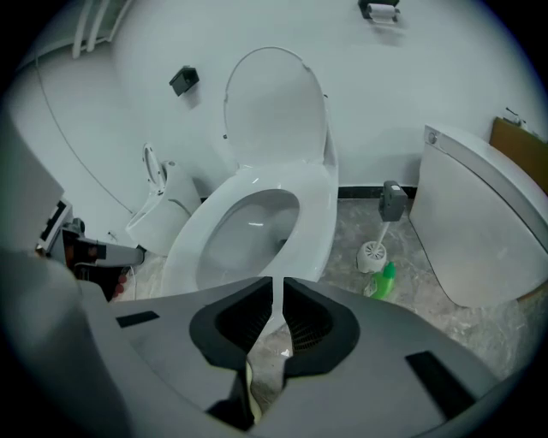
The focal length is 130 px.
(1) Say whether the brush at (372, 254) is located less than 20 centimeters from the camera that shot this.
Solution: No
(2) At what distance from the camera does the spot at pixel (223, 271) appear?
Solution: Approx. 31.8 centimeters
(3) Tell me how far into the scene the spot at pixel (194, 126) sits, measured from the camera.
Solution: Approx. 76.3 centimeters
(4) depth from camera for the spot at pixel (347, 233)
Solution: Approx. 60.9 centimeters
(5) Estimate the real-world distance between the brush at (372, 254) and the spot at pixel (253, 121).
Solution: Approx. 64.6 centimeters
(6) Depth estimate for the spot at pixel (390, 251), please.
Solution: Approx. 46.2 centimeters
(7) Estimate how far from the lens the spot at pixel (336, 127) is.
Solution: Approx. 55.2 centimeters
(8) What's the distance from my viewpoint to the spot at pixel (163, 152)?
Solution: Approx. 103.6 centimeters
